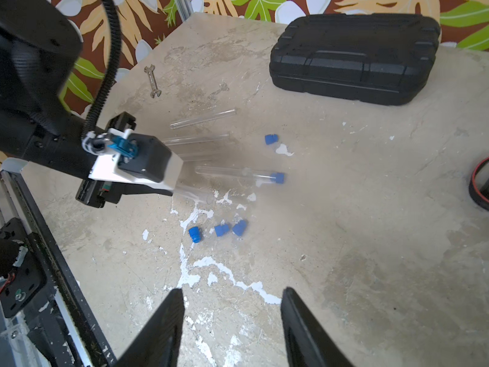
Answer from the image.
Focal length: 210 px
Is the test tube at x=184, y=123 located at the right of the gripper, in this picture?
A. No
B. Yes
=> A.
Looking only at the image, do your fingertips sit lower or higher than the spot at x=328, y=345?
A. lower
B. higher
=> B.
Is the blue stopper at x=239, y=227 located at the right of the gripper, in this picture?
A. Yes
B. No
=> A.
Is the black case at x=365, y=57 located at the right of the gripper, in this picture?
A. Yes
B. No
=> A.
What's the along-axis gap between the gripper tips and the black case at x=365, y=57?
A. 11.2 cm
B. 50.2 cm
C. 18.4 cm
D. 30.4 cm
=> D.
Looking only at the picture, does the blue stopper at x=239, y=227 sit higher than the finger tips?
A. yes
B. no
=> A.
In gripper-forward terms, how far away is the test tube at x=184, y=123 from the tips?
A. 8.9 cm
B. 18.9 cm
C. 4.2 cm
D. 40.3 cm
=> D.
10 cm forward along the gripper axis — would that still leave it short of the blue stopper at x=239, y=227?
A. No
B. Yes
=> B.
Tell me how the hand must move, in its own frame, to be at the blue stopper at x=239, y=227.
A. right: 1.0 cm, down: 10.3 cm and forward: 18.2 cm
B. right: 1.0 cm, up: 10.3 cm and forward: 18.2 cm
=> A.
